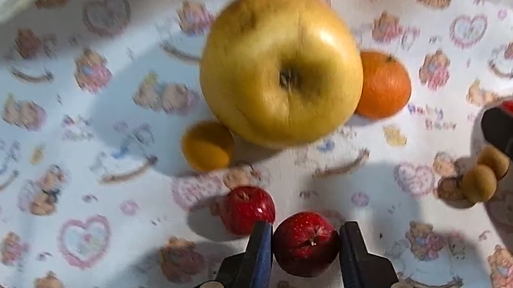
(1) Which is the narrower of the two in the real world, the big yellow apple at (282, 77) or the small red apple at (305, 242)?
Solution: The small red apple
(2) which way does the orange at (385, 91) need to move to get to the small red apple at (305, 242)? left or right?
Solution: Left
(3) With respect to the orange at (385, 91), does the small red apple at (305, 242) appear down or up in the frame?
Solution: Down
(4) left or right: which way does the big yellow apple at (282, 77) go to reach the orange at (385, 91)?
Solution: Right
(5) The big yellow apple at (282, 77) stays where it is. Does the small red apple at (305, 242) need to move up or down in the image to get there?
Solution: Up
